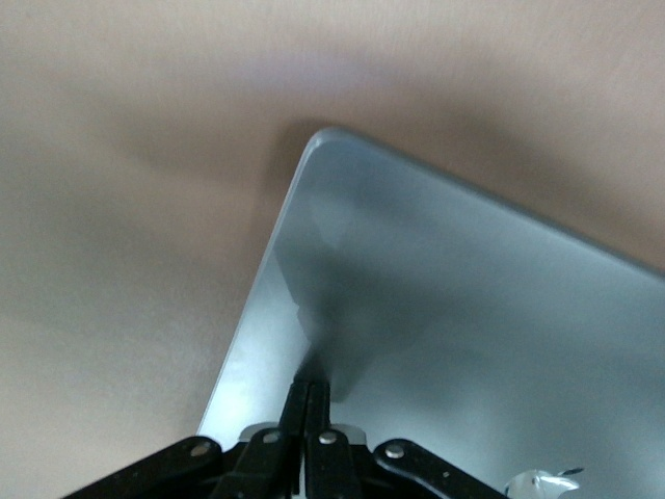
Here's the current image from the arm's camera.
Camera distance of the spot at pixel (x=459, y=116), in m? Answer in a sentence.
The z-distance from the camera to the spot at pixel (x=459, y=116) is 0.117 m.
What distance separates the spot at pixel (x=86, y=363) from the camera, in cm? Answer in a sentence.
The spot at pixel (x=86, y=363) sits 17.6 cm from the camera.
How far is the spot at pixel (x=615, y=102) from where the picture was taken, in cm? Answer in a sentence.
The spot at pixel (x=615, y=102) appears at a camera distance of 11.3 cm.
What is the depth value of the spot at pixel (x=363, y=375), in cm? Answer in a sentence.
The spot at pixel (x=363, y=375) is at a depth of 16.4 cm.
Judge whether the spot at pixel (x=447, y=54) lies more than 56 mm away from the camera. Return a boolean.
True
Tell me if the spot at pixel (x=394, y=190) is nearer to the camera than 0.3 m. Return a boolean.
True
